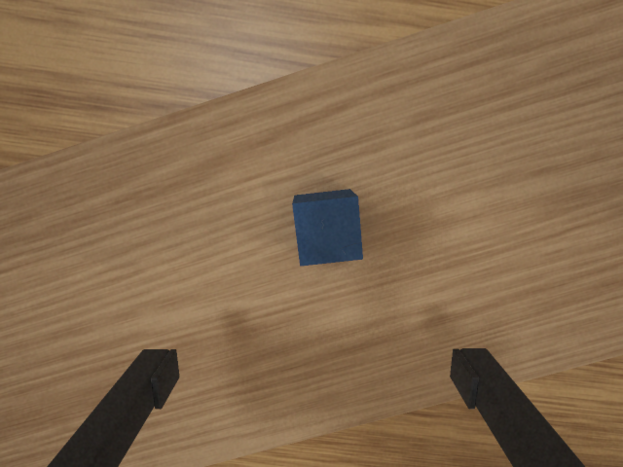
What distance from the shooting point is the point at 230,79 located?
0.177 m

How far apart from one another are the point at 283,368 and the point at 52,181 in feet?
0.550

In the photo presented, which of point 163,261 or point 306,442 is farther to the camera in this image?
point 306,442

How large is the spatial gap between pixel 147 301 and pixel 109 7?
0.502 ft

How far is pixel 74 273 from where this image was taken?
200 mm

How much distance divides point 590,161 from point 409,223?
10.2 centimetres

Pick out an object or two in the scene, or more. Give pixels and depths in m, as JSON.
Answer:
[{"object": "block", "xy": [327, 227], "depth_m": 0.164}]

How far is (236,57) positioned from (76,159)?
0.100m

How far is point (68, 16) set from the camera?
170 millimetres

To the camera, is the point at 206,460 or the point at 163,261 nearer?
the point at 163,261

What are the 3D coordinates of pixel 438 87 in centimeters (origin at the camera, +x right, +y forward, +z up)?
(6.5, 17.9, 7.5)

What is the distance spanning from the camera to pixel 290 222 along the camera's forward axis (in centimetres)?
19.5

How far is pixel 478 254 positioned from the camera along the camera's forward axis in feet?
0.658

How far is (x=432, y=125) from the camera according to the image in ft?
0.601

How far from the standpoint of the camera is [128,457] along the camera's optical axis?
0.230m

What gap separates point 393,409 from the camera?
0.736ft

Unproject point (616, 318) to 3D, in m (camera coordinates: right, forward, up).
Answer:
(0.185, 0.211, -0.052)
